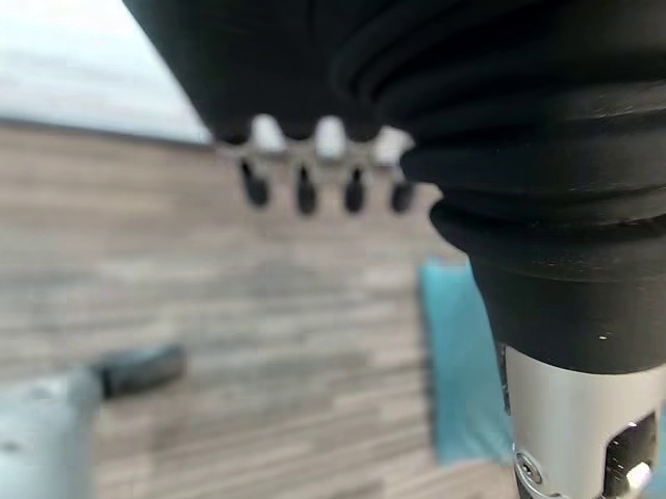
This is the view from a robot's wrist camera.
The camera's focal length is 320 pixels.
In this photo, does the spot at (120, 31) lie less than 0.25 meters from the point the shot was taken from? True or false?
False.
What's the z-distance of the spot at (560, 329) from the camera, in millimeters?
89 millimeters.
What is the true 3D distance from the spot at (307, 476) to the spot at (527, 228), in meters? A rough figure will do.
0.61 meters.
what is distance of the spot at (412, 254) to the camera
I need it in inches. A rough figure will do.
28 inches.
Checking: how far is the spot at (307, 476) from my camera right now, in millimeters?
551 millimeters.
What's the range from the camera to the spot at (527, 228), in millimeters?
73 millimeters.
